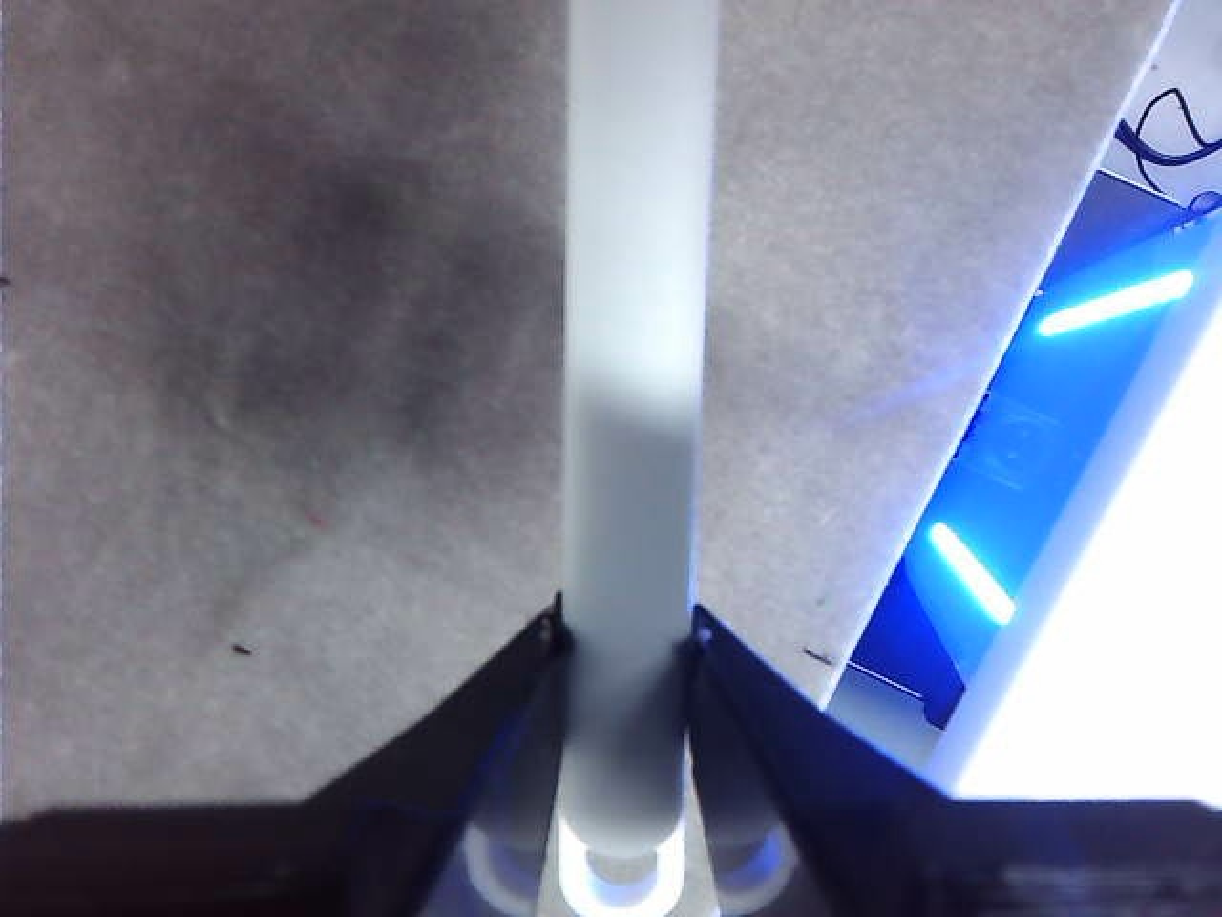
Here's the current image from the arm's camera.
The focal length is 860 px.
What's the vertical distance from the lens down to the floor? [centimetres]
~22.8 centimetres

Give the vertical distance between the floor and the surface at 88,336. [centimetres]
~0.0 centimetres

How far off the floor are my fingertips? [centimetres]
~10.0 centimetres

